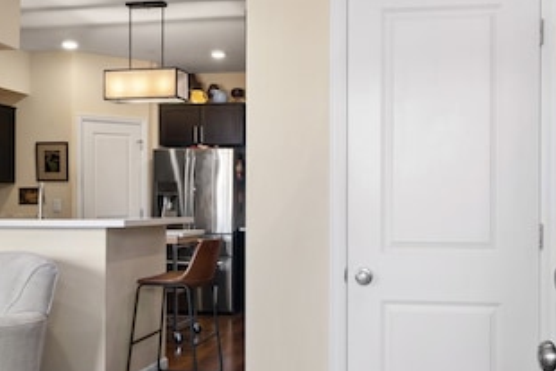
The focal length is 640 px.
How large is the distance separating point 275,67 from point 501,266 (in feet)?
3.63

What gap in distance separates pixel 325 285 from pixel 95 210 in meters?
5.25

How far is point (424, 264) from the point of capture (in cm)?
226

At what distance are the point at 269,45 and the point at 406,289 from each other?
1.04 m

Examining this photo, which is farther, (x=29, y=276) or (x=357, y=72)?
(x=29, y=276)

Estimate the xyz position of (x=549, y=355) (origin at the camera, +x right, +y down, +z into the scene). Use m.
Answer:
(0.39, 0.25, 0.87)

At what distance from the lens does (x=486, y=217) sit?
7.24 feet

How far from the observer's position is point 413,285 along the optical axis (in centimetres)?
227

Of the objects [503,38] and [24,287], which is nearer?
[503,38]

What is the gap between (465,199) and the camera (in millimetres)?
2226

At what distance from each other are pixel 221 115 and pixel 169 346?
2.91 meters

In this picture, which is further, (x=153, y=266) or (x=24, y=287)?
(x=153, y=266)

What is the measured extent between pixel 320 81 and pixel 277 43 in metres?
0.22

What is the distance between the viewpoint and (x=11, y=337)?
3059 millimetres

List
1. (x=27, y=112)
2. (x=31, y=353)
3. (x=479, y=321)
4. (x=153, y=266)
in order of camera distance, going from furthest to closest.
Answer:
(x=27, y=112)
(x=153, y=266)
(x=31, y=353)
(x=479, y=321)

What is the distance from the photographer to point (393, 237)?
7.54 feet

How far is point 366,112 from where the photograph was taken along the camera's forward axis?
2329 millimetres

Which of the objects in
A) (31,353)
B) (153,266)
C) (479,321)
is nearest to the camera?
(479,321)

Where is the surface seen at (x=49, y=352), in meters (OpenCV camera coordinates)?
(-1.36, 1.01, 3.91)

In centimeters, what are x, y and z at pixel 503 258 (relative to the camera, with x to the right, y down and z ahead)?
(80, 26, 219)

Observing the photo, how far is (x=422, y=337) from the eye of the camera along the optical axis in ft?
7.37

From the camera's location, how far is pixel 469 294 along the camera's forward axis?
2.21m

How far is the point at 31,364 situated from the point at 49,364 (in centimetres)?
76
